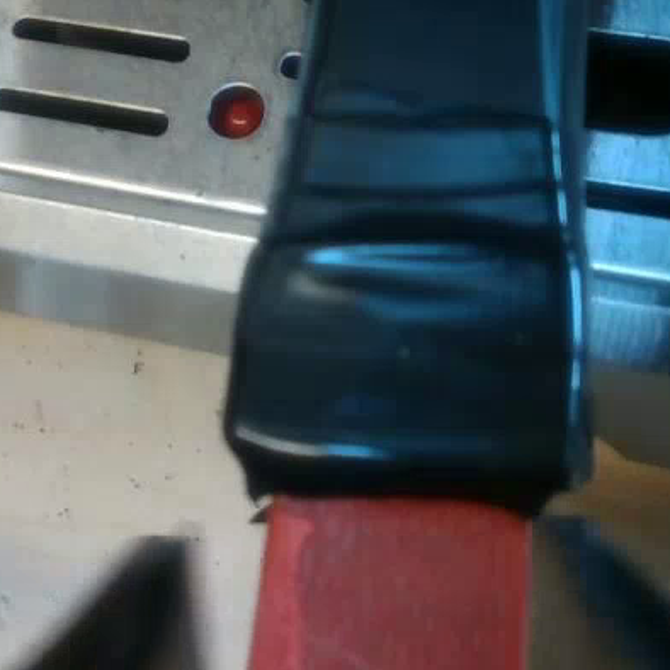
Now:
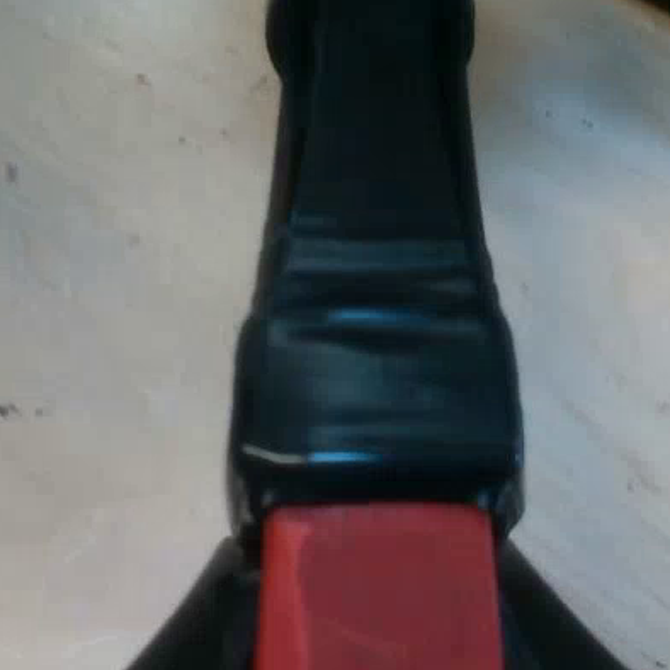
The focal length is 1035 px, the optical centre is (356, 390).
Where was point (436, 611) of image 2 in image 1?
moved
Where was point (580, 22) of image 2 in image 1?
hidden
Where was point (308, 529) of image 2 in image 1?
moved
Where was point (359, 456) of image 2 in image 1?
moved
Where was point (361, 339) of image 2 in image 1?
moved
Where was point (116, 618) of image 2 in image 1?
out of view
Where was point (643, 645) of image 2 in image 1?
out of view
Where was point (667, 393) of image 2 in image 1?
out of view
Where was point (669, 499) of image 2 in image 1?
out of view
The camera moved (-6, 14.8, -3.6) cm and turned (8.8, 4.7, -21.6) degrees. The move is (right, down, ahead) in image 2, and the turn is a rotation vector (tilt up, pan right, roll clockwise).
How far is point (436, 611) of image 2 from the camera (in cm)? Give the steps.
Match in image 1: it moved, so can't triangulate
Depth by eye ≈ 8.4 cm
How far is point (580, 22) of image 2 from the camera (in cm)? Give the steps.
Match in image 1: hidden, so can't triangulate
Depth by eye ≈ 26.2 cm
